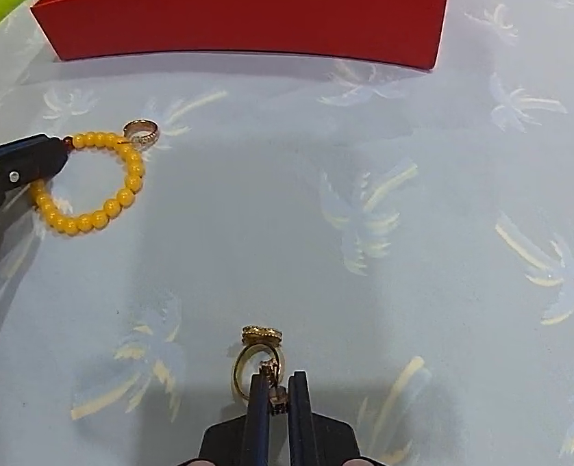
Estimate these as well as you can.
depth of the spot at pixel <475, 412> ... 5 inches
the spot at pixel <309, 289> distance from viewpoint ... 6 inches
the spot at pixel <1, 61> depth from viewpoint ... 11 inches
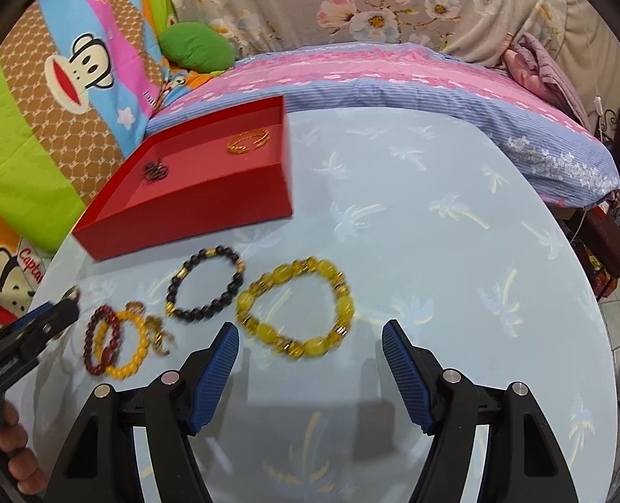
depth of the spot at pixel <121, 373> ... 5 inches
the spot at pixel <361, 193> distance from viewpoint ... 9 inches
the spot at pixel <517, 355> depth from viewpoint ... 4 inches
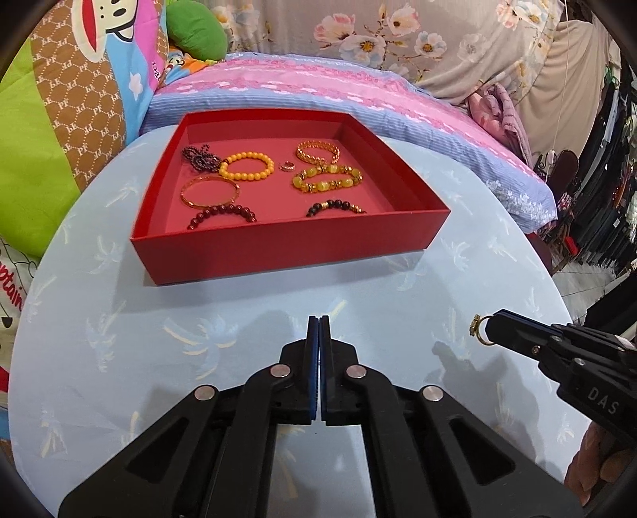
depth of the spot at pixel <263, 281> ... 7 inches
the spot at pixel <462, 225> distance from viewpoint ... 11 inches
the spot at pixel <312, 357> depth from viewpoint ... 3 inches
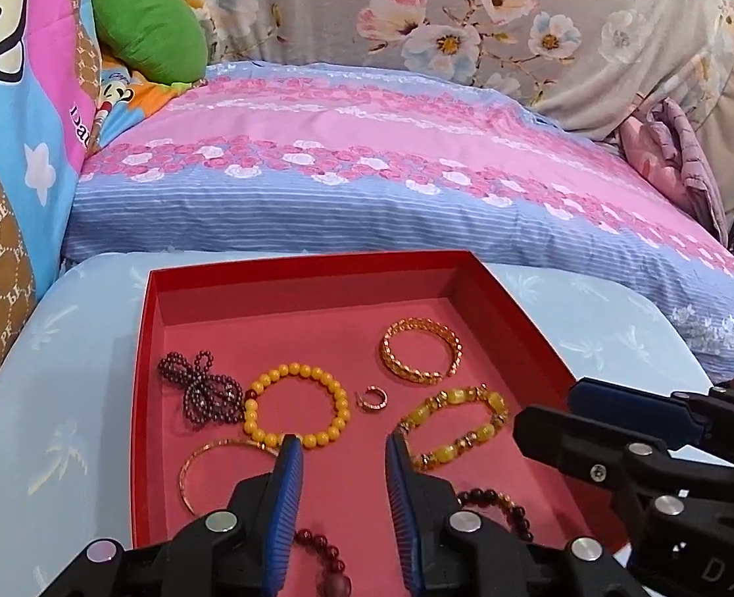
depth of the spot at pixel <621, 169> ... 37 inches
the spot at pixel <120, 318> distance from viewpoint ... 10 inches
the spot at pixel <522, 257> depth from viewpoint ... 18 inches
